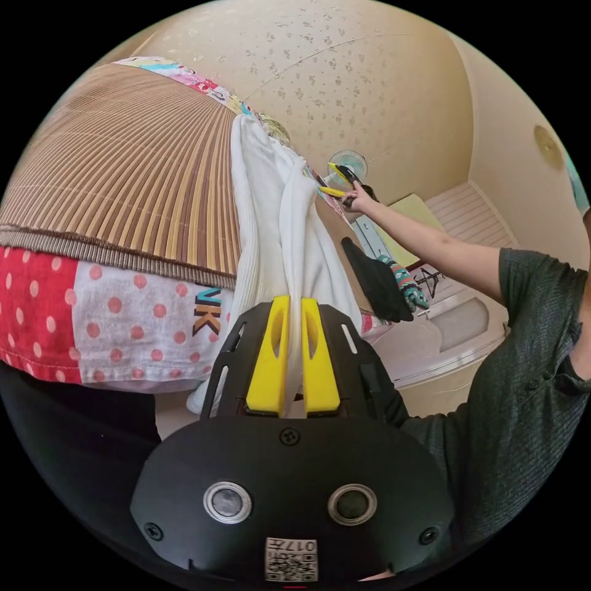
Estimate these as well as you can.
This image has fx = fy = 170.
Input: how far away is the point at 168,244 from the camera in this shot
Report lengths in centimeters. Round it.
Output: Close to 12 cm.
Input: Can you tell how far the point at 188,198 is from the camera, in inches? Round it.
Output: 6 in or so.
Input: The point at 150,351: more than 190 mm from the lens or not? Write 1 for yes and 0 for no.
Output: 0
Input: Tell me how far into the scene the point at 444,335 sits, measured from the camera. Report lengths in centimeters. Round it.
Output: I'd say 218 cm.
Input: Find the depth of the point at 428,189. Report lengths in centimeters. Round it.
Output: About 218 cm from the camera.
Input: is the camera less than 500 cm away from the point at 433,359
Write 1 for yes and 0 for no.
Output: 1
